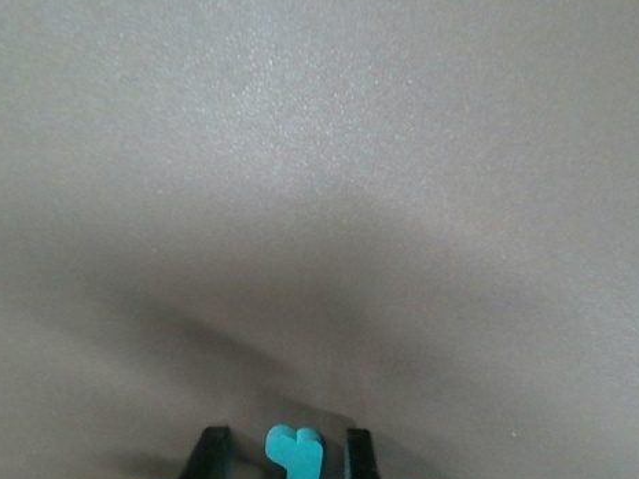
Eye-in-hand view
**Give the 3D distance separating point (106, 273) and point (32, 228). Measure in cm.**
~2.3 cm

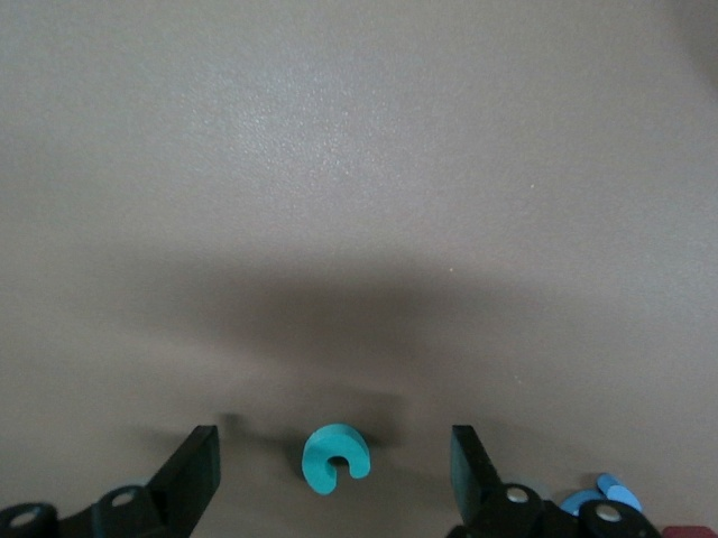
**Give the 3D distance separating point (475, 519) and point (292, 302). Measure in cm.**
~9.3 cm

